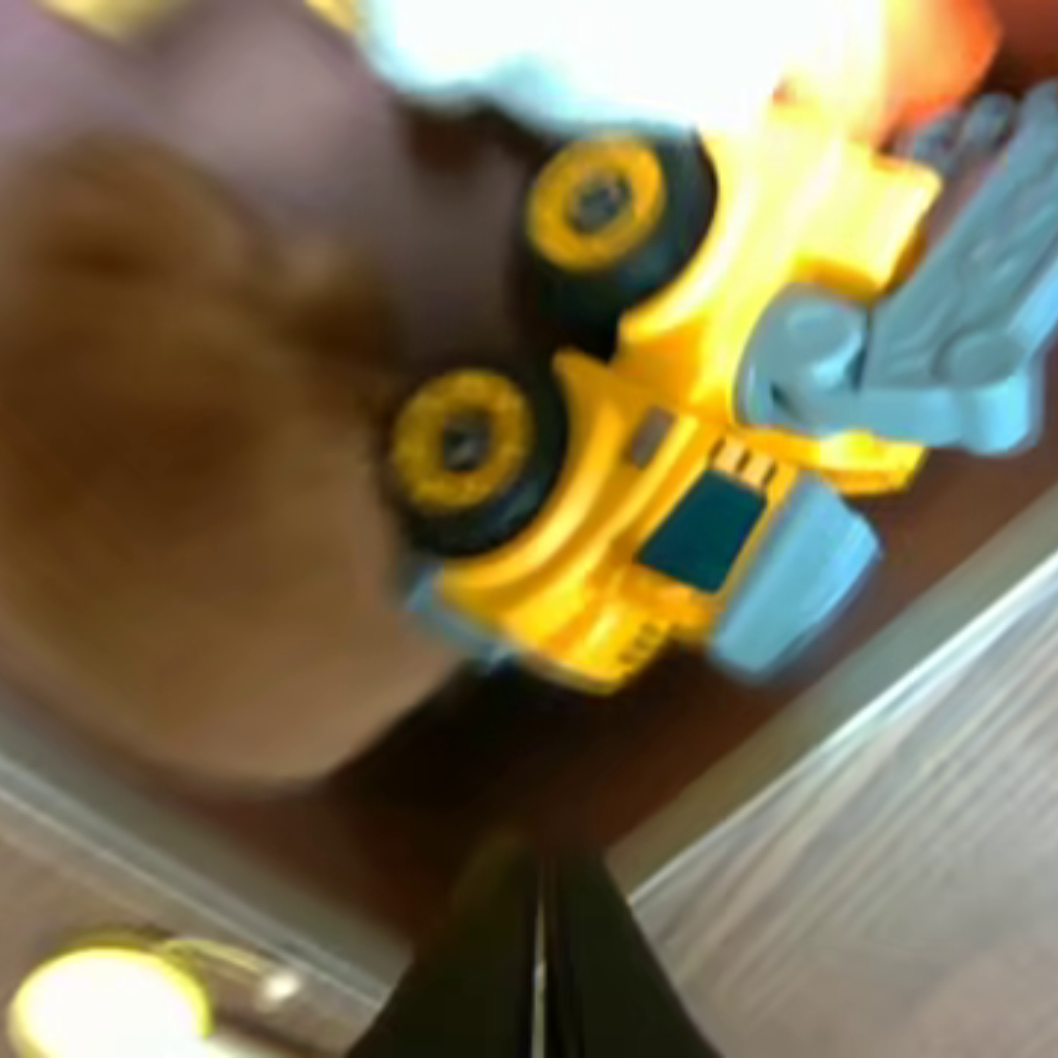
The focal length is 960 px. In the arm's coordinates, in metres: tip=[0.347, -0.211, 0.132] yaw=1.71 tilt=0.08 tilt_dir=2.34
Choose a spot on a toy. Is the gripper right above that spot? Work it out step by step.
Toy: at (618, 486)
Where the gripper would land: (514, 606)
Gap right in the picture: about 0.016 m
Gap up in the picture: about 0.018 m
Picture right, in the arm's axes = (cos(yaw), sin(yaw)) = (cos(1.71), sin(1.71)) = (-0.139, 0.990)
Picture up, in the arm's axes = (-sin(yaw), cos(yaw)) = (-0.990, -0.139)
Move = gap right * picture right + gap up * picture up = 0.016 * (-0.139, 0.990) + 0.018 * (-0.990, -0.139) = (-0.020, 0.013) m
New position = tip + move = (0.347, -0.211) + (-0.020, 0.013) = (0.327, -0.198) m
Distance to move = sqrt((-0.020)^2 + 0.013^2) = 0.024 m
Lined up (within 0.02 m)? 0.024 >= 0.02, so no
